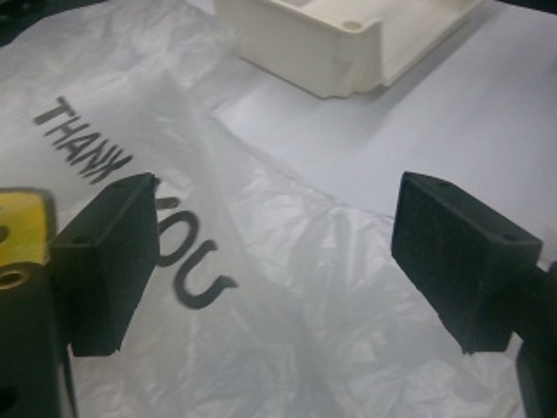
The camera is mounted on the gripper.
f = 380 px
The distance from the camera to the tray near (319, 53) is 33.1 centimeters.
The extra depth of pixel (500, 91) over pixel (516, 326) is 30.8 centimeters.
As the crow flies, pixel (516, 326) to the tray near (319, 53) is 29.9 centimeters.
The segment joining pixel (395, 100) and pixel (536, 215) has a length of 15.8 centimeters.
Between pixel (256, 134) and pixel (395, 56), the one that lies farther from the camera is pixel (395, 56).
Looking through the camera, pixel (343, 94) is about 36.4 centimeters away.
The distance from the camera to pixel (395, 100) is 37.4 centimeters.
